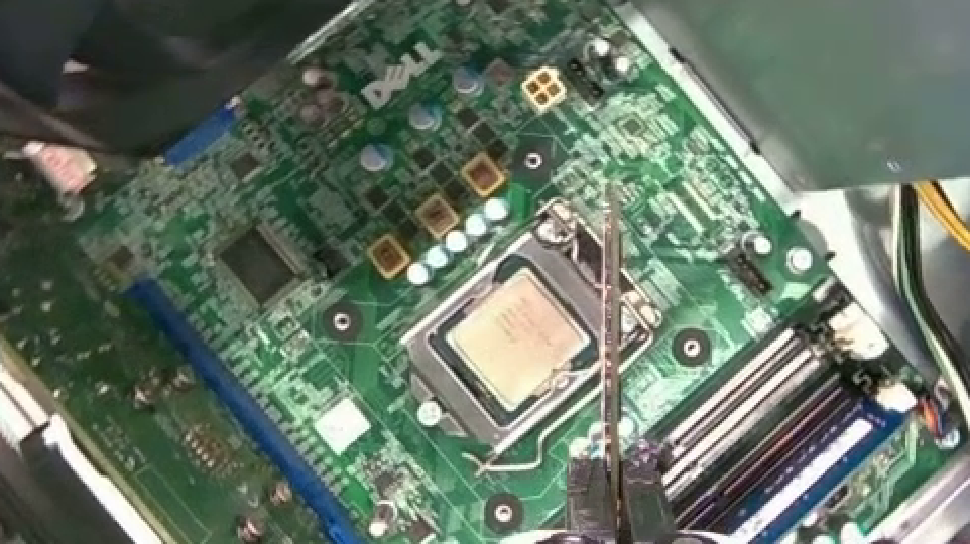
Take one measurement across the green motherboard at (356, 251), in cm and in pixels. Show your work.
Actual size ≈ 17.8 cm
Endpoints: (100, 459), (630, 31)
Apparent size = sqrt((630 - 100)^2 + (459 - 31)^2) = 681 px
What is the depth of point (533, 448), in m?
0.238
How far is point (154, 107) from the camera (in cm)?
17.3
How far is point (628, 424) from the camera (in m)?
0.239
